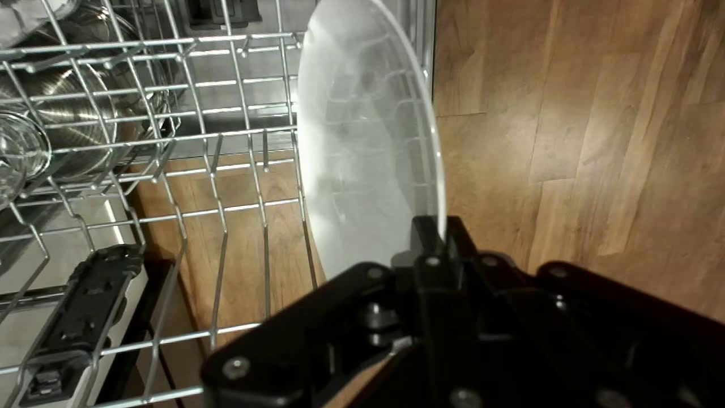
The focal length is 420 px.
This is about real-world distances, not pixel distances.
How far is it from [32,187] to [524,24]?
1.00 m

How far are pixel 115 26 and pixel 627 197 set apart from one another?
54.62 inches

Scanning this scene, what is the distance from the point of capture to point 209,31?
70.1 cm

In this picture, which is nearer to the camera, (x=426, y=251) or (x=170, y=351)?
(x=426, y=251)

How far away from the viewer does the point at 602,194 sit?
1.25 metres

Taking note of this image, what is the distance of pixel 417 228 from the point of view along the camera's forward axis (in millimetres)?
157

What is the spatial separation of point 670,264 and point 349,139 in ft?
5.36

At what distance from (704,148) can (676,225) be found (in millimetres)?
271

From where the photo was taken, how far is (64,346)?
1.003 feet

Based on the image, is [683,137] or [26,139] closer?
[26,139]

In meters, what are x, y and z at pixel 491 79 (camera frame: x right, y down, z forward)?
(0.314, -0.312, 1.029)

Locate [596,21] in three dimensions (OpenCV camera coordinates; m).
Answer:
(0.559, -0.444, 1.006)

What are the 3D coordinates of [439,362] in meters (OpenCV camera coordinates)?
(0.014, 0.029, 0.077)

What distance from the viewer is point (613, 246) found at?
1.36 metres

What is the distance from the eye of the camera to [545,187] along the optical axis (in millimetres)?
1208

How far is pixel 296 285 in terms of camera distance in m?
1.23

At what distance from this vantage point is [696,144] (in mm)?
1227

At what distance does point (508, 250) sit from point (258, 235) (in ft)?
2.49

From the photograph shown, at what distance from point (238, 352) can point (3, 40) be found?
39.5cm

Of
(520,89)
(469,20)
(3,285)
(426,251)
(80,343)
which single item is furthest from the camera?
(520,89)

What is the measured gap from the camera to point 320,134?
0.25m

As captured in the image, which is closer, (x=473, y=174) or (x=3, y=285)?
(x=3, y=285)

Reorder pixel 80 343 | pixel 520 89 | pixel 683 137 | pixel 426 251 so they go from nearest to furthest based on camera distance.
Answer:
1. pixel 426 251
2. pixel 80 343
3. pixel 520 89
4. pixel 683 137
